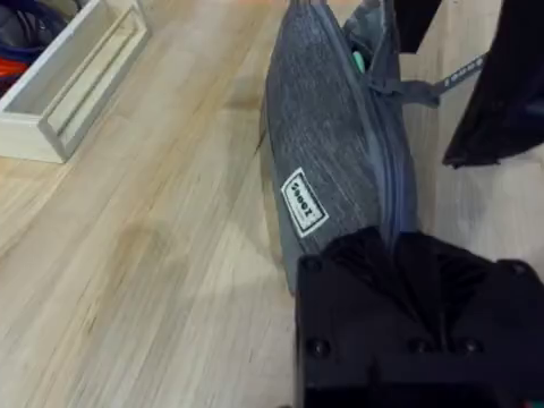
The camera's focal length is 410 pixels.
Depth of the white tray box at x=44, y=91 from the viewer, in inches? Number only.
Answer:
13.5
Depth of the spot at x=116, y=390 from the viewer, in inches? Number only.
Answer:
8.9
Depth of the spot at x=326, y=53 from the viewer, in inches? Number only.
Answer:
10.1
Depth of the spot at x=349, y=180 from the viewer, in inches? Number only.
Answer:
8.2
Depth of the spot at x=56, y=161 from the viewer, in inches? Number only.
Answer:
13.0
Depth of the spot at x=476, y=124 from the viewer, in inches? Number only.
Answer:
5.6
